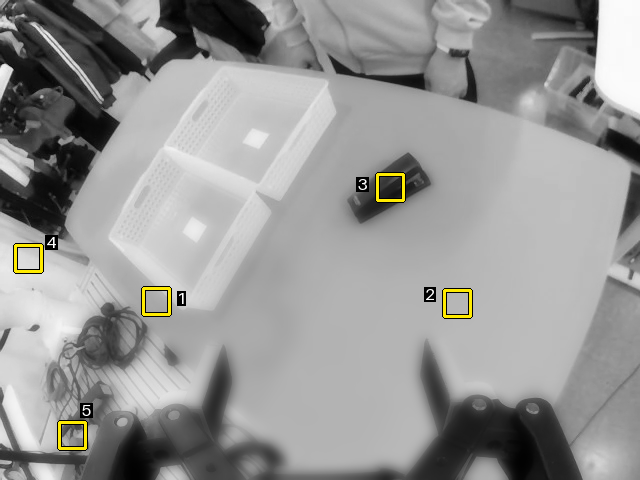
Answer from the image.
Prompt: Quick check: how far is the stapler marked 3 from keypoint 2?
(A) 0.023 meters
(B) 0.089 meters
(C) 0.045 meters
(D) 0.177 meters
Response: D

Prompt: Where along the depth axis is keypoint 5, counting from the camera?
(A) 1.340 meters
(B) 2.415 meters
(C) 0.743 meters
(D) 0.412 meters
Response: C

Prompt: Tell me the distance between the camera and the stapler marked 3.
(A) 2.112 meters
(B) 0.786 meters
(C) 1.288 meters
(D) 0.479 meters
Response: D

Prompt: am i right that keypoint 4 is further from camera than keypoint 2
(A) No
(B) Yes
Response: B

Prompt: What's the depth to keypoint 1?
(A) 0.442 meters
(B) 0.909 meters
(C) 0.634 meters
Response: C

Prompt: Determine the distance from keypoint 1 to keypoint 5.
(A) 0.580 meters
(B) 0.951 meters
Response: A

